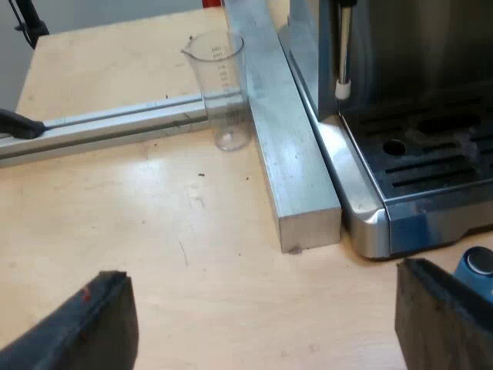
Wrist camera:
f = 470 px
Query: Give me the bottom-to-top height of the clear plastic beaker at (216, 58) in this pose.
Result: 11.1 centimeters
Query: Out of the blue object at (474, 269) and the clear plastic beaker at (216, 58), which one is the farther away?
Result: the clear plastic beaker
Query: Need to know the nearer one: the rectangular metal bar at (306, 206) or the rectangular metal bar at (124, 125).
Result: the rectangular metal bar at (306, 206)
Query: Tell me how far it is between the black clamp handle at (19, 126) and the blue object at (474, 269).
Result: 44.8 centimeters
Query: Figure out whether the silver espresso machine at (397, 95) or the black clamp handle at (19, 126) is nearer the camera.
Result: the silver espresso machine
